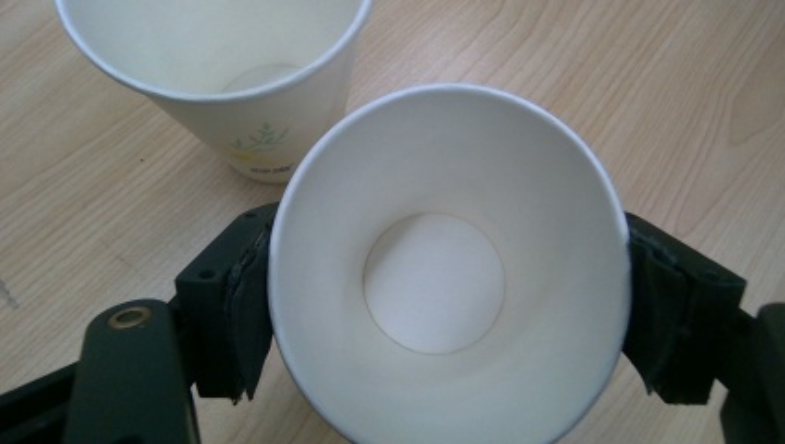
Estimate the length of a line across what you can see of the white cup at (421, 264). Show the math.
Real span ~ 7.2 cm
Opposite edges: (271, 264), (628, 264)
Span in pixels = 628 - 271 = 357 px
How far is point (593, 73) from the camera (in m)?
0.190
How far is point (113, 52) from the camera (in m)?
0.098
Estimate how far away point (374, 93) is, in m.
0.177
